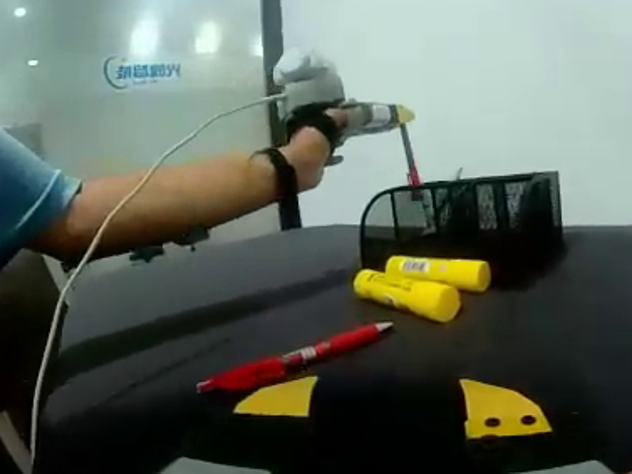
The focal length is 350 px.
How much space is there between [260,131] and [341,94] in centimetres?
76.5

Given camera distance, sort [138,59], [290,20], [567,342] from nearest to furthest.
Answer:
[567,342] < [138,59] < [290,20]

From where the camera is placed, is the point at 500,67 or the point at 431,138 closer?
the point at 500,67

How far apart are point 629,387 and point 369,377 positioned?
5.77 inches

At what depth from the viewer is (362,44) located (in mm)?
775

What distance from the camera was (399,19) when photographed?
667mm

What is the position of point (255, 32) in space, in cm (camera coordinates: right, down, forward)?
(-23.9, -68.3, 105.8)

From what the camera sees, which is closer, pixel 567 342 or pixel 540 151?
pixel 567 342

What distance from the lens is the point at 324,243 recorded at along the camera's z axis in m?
0.702

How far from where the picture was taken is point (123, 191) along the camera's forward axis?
1.009 ft

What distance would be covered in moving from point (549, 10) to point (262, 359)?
0.640 metres

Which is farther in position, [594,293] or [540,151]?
[540,151]

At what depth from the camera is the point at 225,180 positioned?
340 millimetres

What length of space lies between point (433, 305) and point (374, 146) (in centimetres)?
63.1

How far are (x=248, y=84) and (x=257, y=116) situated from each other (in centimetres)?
11.2

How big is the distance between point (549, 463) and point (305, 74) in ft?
1.305

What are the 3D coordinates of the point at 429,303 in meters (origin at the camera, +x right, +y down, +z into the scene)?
(0.084, 0.051, 0.253)

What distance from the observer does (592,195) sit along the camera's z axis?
0.429 meters

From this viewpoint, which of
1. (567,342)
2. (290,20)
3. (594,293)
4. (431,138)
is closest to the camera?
(567,342)

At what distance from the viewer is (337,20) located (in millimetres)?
833

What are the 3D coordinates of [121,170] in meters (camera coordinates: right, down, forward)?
(-0.554, -0.173, 0.874)

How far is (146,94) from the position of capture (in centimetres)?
89.2

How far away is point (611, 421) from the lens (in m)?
0.097
